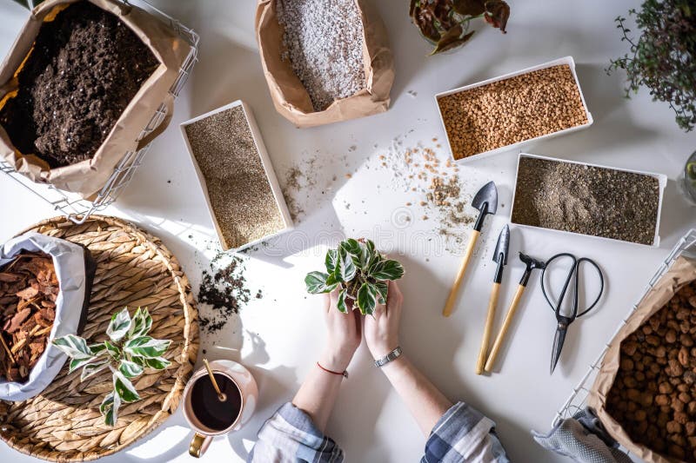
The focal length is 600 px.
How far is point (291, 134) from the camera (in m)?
0.917
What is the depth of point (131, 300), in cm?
89.6
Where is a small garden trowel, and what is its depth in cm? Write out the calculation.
Position in the image: (493, 294)
Edges: (479, 373), (505, 225)
Apparent span = sqrt((505 - 479)^2 + (373 - 225)^2) = 150 px
Physical span: about 21.7 cm
Distance = focal length * physical span / apparent span = 600 * 21.7 / 150 = 86.8 cm
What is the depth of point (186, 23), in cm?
92.4
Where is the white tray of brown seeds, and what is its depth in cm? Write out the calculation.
Position in the image: (513, 110)
Edges: (445, 128), (581, 91)
Apparent span = sqrt((581 - 445)^2 + (128 - 91)^2) = 141 px
Physical span: about 20.2 cm
Distance = focal length * physical span / apparent span = 600 * 20.2 / 141 = 86.0 cm
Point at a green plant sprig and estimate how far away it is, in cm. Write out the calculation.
Position in the image: (117, 357)
Edges: (80, 380), (151, 327)
Apparent span = sqrt((151 - 80)^2 + (380 - 327)^2) = 89 px
Physical span: about 11.4 cm
Distance = focal length * physical span / apparent span = 600 * 11.4 / 89 = 76.9 cm
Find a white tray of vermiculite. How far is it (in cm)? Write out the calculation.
Position in the image: (588, 200)
Edges: (515, 188), (661, 210)
Apparent span = sqrt((661 - 515)^2 + (210 - 188)^2) = 148 px
Physical span: about 21.0 cm
Distance = focal length * physical span / apparent span = 600 * 21.0 / 148 = 85.1 cm
